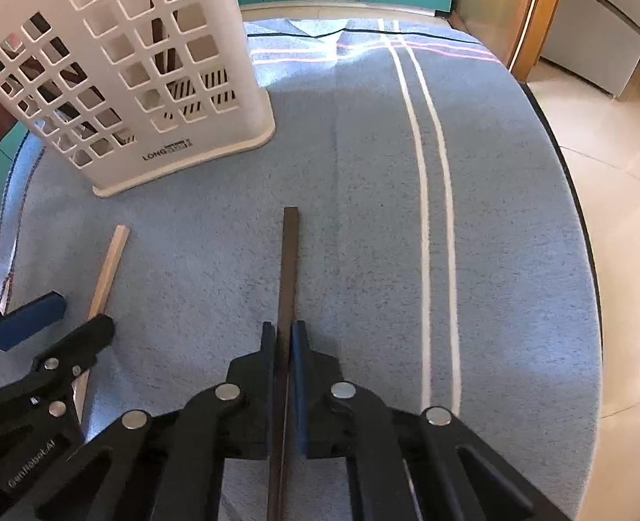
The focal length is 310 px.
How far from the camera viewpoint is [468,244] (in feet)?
0.443

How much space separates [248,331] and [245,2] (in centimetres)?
150.6

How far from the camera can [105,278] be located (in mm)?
140

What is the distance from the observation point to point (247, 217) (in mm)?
151

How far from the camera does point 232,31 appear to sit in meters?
0.103

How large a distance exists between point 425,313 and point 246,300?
80 millimetres

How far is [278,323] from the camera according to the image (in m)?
0.130

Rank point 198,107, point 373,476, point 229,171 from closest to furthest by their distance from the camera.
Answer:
point 373,476 < point 198,107 < point 229,171

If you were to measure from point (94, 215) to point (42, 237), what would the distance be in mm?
53

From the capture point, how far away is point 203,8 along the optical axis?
0.086 metres

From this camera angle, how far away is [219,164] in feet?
0.547

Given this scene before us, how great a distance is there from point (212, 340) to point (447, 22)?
152.7 centimetres

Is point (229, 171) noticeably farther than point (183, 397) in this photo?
Yes

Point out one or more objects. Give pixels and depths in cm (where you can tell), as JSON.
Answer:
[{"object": "basket", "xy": [125, 80], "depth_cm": 10.5}, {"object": "blue cloth", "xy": [390, 230], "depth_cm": 14.1}, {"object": "tiled floor", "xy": [629, 180]}, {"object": "dark chopstick", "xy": [288, 269], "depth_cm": 13.9}, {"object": "light chopstick", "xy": [108, 274], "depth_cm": 14.1}]

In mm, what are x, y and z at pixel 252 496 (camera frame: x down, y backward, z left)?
(101, -101, 25)

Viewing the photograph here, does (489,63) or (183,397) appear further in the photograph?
(489,63)

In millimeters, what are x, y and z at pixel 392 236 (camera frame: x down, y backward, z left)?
(-11, -140, -34)

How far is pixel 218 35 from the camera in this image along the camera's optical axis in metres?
0.102
